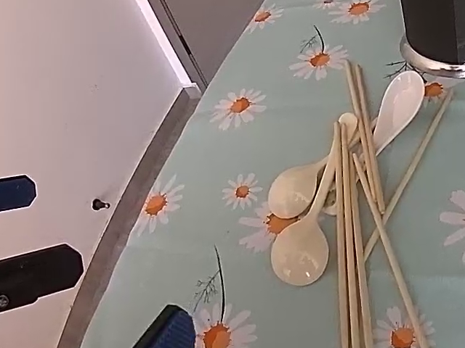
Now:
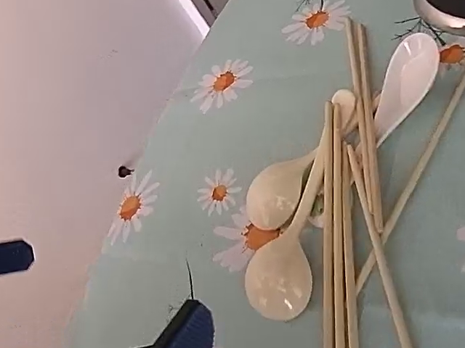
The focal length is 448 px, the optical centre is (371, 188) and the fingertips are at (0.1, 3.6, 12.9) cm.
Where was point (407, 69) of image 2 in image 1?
[398, 99]
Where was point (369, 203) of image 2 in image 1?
[372, 194]
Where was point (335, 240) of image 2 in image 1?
[346, 223]
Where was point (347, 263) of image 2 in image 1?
[356, 239]
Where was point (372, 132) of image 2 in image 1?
[372, 144]
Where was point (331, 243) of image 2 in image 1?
[343, 225]
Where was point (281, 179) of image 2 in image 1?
[299, 179]
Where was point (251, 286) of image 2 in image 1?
[276, 261]
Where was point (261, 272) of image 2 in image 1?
[284, 249]
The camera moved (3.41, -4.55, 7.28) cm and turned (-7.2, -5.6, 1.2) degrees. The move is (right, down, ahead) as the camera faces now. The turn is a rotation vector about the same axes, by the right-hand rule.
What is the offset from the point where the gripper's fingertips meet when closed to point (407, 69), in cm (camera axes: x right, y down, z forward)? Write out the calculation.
Match in image 1: (398, 99)
Lens distortion: small
With the camera's turn undone = (398, 99) rotated by (7.2, 5.6, -1.2) degrees = (442, 36)
Shift in x = 442 - 407 = 35 px
Pixels from centre = 442 - 371 = 71 px
Depth = (focal length * move right - pixels from centre * move ahead) / shift = (448 * 3.41 - 71 * 7.28) / 35 = (1527.68 - 516.88) / 35 = 1010.8 / 35 = 28.9 cm
Right of the camera ~ 2.4 cm
Down from the camera ~ -7.9 cm
Offset = (right, down, depth) - fingertips = (2.4, -7.9, 28.9) - (0.1, 3.6, 12.9) = (2.3, -11.5, 16.0) cm
Between the fingers? no
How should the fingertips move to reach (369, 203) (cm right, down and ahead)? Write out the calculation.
Match in image 1: (372, 194)
Lens distortion: small
With the camera's turn undone = (372, 194) rotated by (7.2, 5.6, -1.2) degrees = (416, 137)
Shift in y = 137 - 203 = -66 px
Pixels from centre = 137 - 188 = -51 px
Depth = (focal length * move down - pixels from centre * move ahead) / shift = (448 * (-4.55) - (-51) * 7.28) / (-66) = (-2038.4 - (-371.28)) / (-66) = -1667.12 / (-66) = 25.3 cm
Right of the camera = (x - centre x) * depth / focal length = (369 - 371) * 25.3 / 448 = -0.1 cm
Down from the camera = (y - centre y) * depth / focal length = (203 - 188) * 25.3 / 448 = 0.8 cm
Offset = (right, down, depth) - fingertips = (-0.1, 0.8, 25.3) - (0.1, 3.6, 12.9) = (-0.2, -2.8, 12.4) cm
Between the fingers? no
